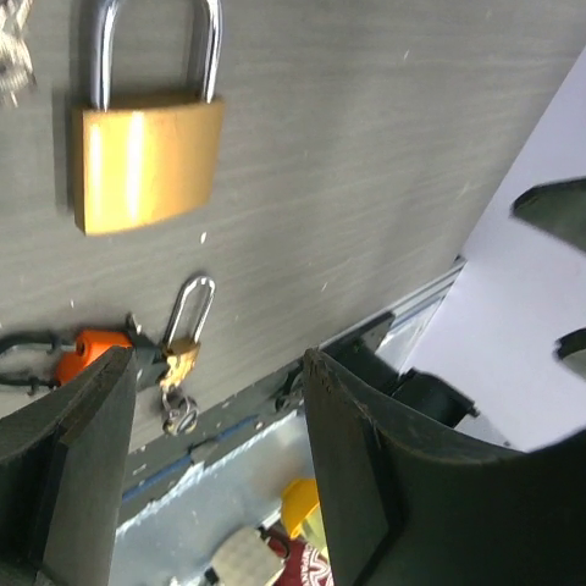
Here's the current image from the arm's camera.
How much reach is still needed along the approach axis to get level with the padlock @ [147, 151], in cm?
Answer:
8 cm
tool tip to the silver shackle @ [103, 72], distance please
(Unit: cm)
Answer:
10 cm
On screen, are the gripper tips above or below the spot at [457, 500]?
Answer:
above
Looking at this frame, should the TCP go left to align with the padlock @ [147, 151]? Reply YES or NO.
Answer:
YES
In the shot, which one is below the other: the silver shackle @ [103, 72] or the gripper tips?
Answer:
the gripper tips
